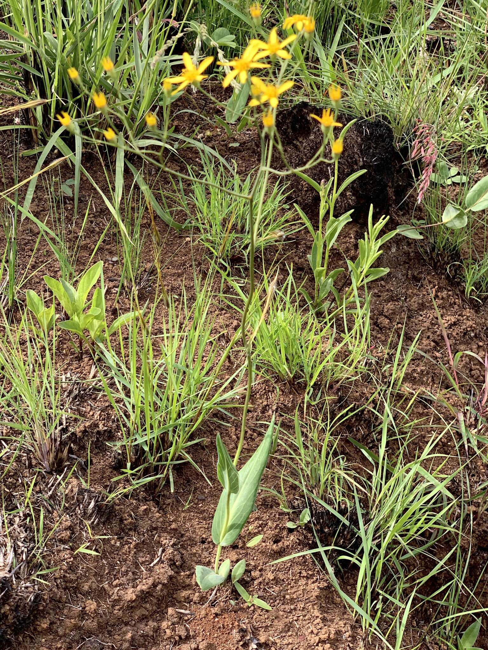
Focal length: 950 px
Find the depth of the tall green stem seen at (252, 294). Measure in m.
Maybe 0.677 m.

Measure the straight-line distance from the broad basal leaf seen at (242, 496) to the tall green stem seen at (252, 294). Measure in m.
I get 0.182 m.

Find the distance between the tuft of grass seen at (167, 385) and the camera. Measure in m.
0.815 m.

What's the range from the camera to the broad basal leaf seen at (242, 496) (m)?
The depth is 0.765 m.

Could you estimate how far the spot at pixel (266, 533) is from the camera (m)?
Around 0.839 m.

